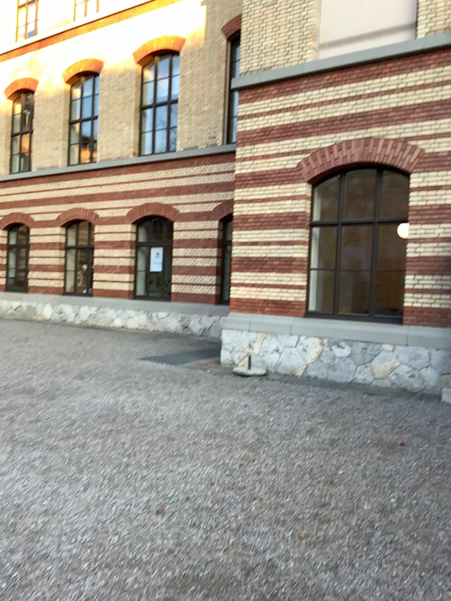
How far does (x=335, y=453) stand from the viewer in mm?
4430

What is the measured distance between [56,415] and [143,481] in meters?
1.50

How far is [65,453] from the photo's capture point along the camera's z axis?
421 centimetres

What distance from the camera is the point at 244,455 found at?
4.36m

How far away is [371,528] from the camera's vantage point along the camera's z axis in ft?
10.6

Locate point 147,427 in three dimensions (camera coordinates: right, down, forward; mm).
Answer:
(-739, 1287, 4809)

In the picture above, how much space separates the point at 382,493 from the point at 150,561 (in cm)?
186

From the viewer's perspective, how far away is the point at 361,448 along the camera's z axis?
4.52 m

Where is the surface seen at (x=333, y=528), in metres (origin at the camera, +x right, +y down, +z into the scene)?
(0.71, 1.52, 3.24)

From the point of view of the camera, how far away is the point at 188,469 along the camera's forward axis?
13.3 feet

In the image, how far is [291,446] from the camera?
4.56m

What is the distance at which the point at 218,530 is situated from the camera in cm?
317

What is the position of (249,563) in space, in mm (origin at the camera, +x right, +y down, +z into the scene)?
(139, 1538, 2844)

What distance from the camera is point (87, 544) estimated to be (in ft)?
9.78
